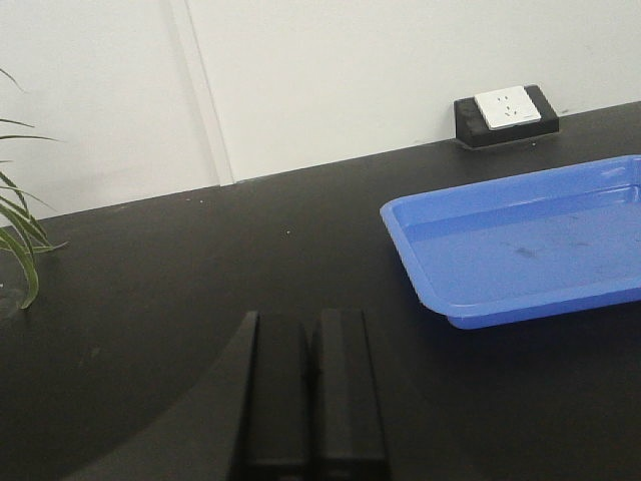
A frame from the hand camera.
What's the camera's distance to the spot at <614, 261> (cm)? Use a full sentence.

The distance between the lens and the spot at <614, 261> is 44.3 cm.

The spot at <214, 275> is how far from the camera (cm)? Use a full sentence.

The spot at <214, 275> lies at roughly 57.6 cm from the camera.

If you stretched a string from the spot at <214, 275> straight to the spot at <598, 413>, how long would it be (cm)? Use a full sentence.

The spot at <598, 413> lies at a distance from the spot at <214, 275> of about 39.9 cm.

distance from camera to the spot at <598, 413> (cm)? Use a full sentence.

The spot at <598, 413> has a depth from the camera of 30.1 cm.

